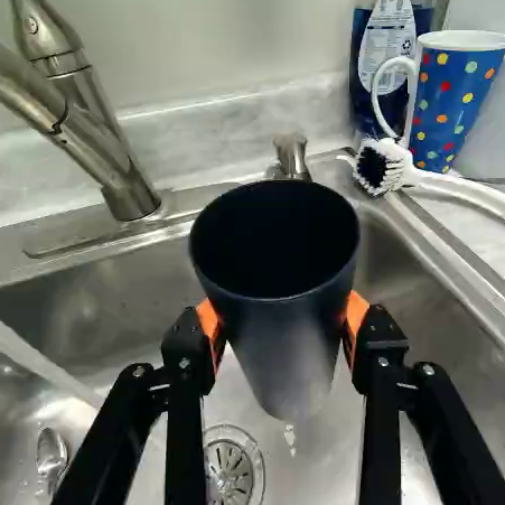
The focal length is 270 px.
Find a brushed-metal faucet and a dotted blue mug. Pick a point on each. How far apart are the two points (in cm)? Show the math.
Brushed-metal faucet: pixel (63, 104), depth: about 17.9 cm
Dotted blue mug: pixel (454, 73), depth: about 25.5 cm
Difference in the image plane: about 32.5 cm
Depth difference = 25.5 - 17.9 = 7.6 cm
Straight-line distance = sqrt(difference in the image plane^2 + depth difference^2) = sqrt(32.5^2 + 7.6^2) = 33.4 cm
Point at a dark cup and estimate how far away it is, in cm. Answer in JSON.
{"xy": [274, 244], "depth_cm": 14.4}
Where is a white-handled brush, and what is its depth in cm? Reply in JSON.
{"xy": [391, 162], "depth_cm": 29.3}
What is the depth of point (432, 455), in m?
0.102
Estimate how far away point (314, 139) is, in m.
0.415
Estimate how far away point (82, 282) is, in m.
0.299
